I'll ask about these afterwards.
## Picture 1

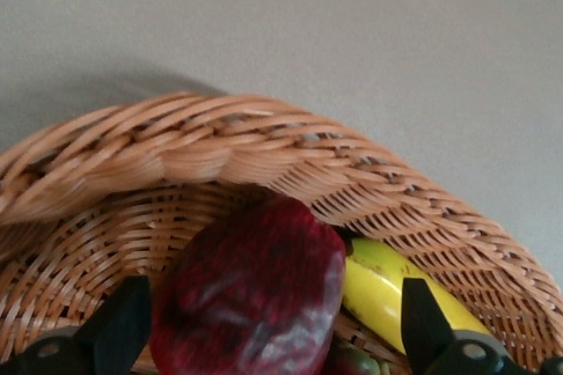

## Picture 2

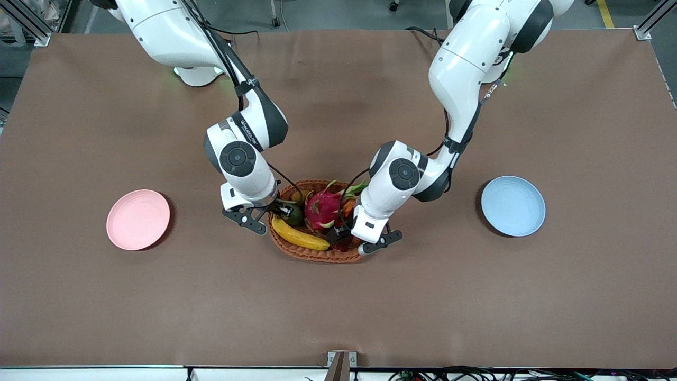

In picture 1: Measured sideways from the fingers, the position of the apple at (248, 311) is 0.01 meters to the left.
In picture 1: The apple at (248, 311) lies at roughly 0.16 meters from the camera.
